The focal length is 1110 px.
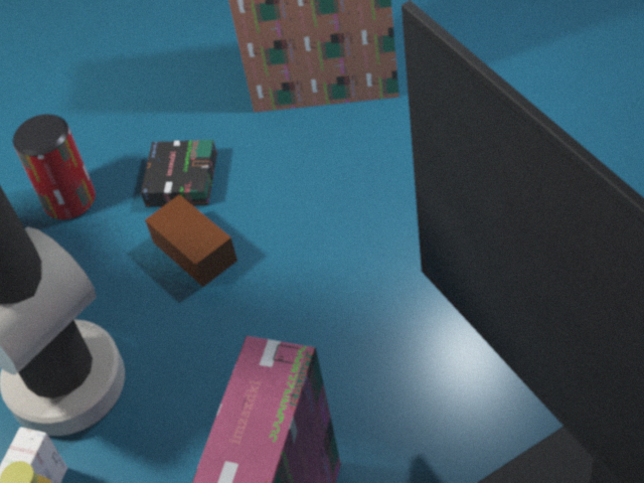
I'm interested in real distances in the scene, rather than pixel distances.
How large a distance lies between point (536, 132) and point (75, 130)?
852 millimetres

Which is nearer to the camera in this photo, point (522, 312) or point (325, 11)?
point (522, 312)

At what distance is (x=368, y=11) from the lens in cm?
129.4

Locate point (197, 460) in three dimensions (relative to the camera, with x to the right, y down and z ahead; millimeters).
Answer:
(-125, 220, 1110)

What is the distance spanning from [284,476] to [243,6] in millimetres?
612

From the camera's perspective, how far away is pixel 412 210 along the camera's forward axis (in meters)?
1.283

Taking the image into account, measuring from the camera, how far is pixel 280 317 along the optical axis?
1209 mm

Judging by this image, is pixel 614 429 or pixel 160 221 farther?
pixel 160 221

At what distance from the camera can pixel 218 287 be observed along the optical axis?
124.5 centimetres

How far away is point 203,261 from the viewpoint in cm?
122.1

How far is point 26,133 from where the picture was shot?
126.2 centimetres

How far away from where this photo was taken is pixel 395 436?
1.103m

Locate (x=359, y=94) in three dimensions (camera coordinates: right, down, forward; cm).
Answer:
(4.7, -18.6, 139.5)

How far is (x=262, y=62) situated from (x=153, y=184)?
20.0cm

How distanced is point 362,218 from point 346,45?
8.50 inches

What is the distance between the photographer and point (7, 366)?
1.049 meters

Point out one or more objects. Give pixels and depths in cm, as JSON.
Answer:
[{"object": "box", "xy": [179, 172], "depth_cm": 132.7}, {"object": "block", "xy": [191, 240], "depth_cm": 123.6}, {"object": "can", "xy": [54, 166], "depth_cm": 126.3}]
